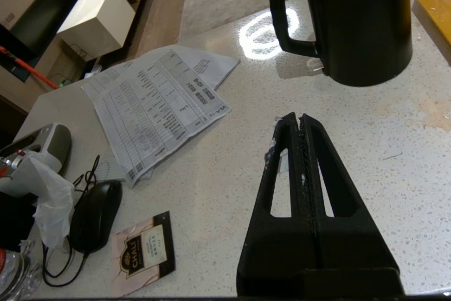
Of the bottle seen at (7, 273) or the mouse, which one would someone be wrong to call the one on the left in this photo?
Answer: the mouse
Reading across the image the way English is read, which one comes later, the bottle seen at (7, 273) or the mouse?
Answer: the mouse
Turn the image a quarter turn anticlockwise: which of the mouse or the bottle seen at (7, 273) is then nearer the left-hand edge?
Answer: the mouse
